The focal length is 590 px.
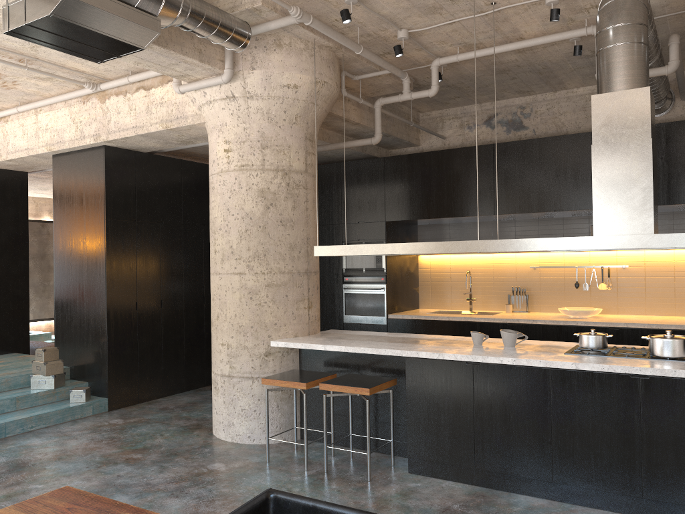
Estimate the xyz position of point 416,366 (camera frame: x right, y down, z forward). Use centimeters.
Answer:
(57, 84, 454)

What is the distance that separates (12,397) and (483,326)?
523 cm

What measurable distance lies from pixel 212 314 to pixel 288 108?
6.82 feet

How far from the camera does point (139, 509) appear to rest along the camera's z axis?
84.4 inches

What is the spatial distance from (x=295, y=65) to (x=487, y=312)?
4250mm

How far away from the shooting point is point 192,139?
21.4 ft

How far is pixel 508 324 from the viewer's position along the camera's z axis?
6.94 meters

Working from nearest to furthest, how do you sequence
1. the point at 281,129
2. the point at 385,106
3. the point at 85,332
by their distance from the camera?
1. the point at 281,129
2. the point at 85,332
3. the point at 385,106

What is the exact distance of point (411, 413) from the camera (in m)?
4.56

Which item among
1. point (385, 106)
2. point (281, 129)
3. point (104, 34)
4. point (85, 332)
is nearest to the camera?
point (104, 34)

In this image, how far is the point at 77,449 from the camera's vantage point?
5.34 m

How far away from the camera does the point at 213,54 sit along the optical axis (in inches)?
199

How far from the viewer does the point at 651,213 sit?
13.0 ft

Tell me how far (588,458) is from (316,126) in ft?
12.3

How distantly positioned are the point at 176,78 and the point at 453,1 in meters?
2.50

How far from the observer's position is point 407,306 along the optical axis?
8.29 metres

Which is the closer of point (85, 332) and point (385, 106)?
point (85, 332)

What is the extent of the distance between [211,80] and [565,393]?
380cm

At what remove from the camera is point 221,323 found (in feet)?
18.2

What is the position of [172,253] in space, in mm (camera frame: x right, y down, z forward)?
(-2165, -38, 7543)

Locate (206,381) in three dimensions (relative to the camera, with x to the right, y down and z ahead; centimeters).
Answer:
(-184, 168, 800)

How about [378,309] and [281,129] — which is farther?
[378,309]

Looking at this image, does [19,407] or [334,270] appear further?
[334,270]
